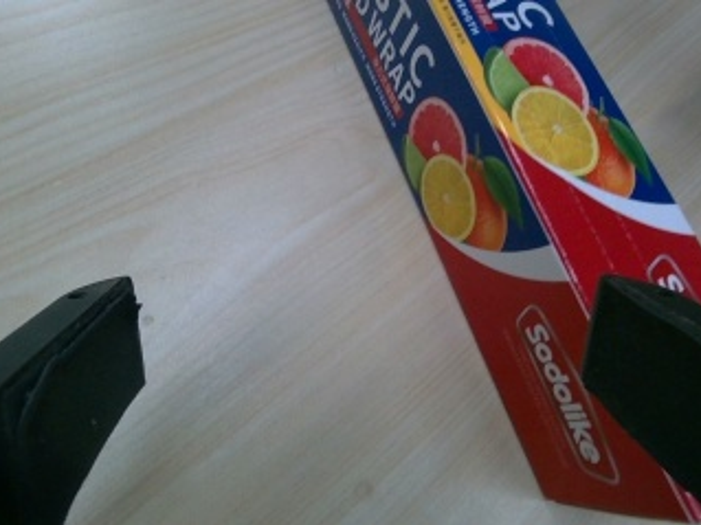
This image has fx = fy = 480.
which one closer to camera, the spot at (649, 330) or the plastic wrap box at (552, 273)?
Pretty sure it's the spot at (649, 330).
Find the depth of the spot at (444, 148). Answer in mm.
The camera is 164 millimeters from the spot at (444, 148).
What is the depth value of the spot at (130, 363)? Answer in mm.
Roughly 85 millimeters from the viewpoint.
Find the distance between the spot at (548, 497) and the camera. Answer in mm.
Close to 162 millimeters.
